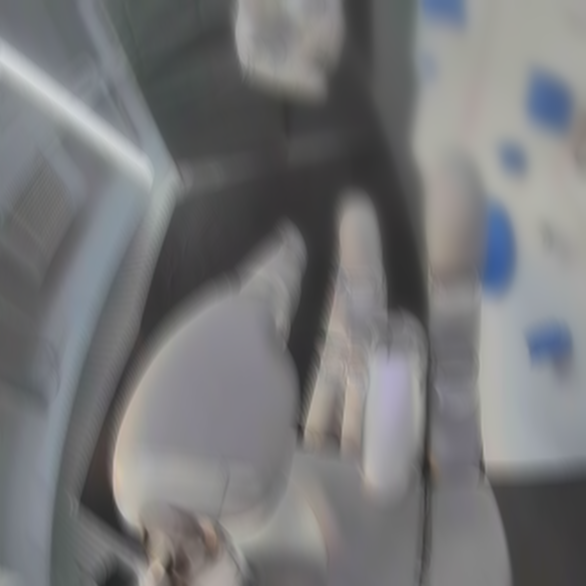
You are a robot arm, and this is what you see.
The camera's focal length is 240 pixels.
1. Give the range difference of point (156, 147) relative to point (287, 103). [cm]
87.9
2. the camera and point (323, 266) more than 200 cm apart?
no
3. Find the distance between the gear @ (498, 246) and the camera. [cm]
14.3
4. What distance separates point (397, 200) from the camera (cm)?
85.5
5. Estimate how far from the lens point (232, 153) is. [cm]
127.8
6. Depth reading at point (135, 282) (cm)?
127.6
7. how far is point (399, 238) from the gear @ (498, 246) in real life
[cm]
68.5
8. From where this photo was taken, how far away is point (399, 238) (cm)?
78.2
